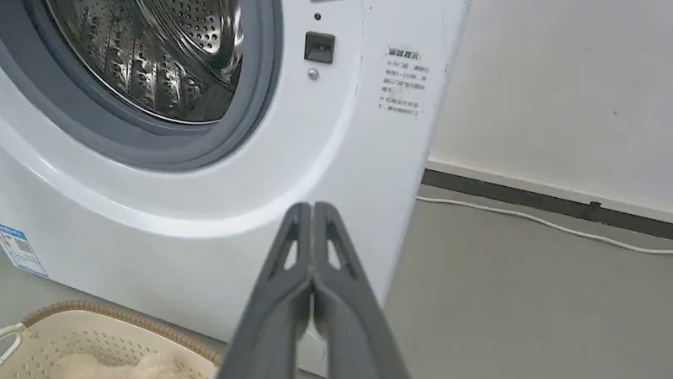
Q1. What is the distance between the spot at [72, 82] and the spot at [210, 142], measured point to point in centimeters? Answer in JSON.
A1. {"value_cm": 22.5}

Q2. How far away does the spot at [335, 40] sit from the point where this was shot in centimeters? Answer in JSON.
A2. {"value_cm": 31.1}

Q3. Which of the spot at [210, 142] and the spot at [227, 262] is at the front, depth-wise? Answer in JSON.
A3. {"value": "spot at [210, 142]"}

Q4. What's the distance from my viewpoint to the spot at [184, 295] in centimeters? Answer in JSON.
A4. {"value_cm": 54.8}

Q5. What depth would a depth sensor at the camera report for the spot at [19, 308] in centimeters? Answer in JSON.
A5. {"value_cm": 63.4}

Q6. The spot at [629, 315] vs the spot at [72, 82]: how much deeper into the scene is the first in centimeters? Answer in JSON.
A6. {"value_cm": 28.0}

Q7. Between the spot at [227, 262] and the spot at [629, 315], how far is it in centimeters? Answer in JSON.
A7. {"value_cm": 71.0}

